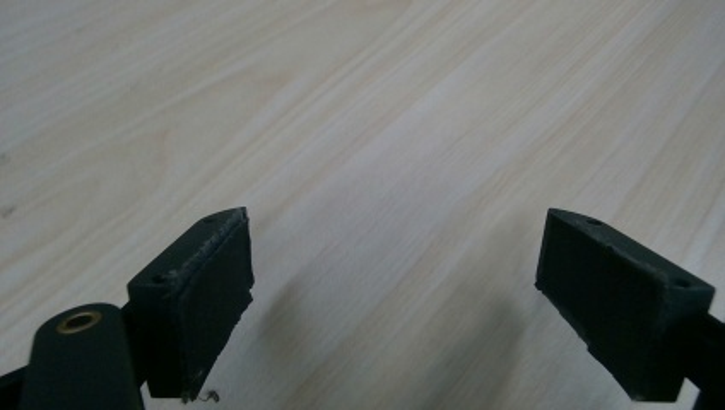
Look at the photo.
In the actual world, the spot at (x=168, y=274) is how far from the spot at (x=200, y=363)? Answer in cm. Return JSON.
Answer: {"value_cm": 1.9}
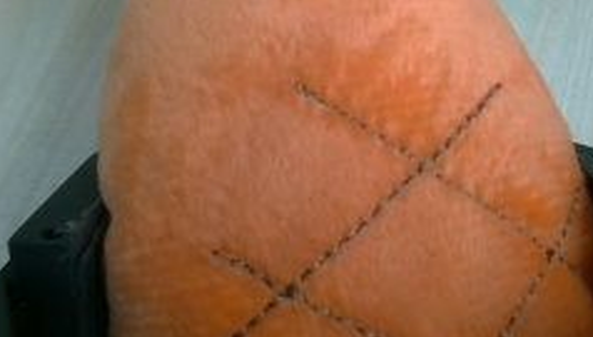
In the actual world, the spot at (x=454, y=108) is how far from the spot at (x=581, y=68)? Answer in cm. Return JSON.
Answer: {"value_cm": 11.7}
